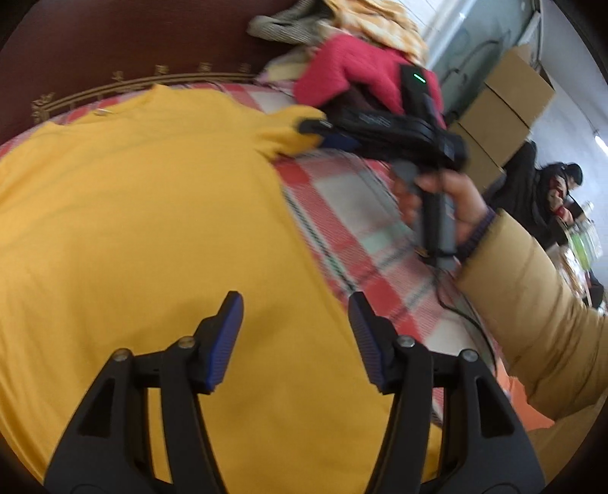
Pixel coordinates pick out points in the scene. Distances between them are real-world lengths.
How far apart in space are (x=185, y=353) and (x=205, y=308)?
0.243 feet

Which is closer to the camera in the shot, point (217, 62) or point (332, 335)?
point (332, 335)

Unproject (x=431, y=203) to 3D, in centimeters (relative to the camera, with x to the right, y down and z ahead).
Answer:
(13.3, -3.7, 19.9)

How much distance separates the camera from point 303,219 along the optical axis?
22.4 centimetres

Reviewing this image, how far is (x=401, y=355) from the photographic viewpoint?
0.071 meters

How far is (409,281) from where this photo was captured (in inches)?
9.14

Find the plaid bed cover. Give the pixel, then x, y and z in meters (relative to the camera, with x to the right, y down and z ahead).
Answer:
(364, 224), at (0.076, -0.019, 0.252)

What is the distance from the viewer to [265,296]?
6.54 inches

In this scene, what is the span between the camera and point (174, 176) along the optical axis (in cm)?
17.7

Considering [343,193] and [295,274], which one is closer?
[295,274]

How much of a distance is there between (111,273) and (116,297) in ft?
0.063

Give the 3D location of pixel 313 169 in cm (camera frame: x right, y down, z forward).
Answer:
(2.2, -8.6, 27.1)

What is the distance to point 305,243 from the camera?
0.688 ft

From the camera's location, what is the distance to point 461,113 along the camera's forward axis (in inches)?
34.06

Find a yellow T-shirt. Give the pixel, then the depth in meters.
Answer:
(145, 213), 0.152 meters

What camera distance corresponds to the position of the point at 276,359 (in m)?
0.145

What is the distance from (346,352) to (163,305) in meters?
0.137

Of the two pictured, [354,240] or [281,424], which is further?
[354,240]

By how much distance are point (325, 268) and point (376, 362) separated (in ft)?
0.435
